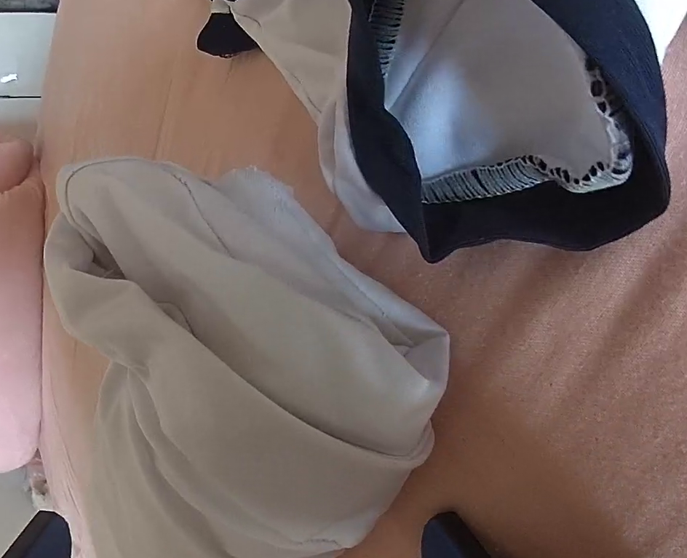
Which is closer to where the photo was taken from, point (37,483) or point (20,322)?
point (20,322)
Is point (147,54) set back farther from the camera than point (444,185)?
yes
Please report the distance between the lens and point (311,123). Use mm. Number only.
145
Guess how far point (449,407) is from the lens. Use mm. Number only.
103
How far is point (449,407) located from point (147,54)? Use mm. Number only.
312
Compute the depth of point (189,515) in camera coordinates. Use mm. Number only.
109
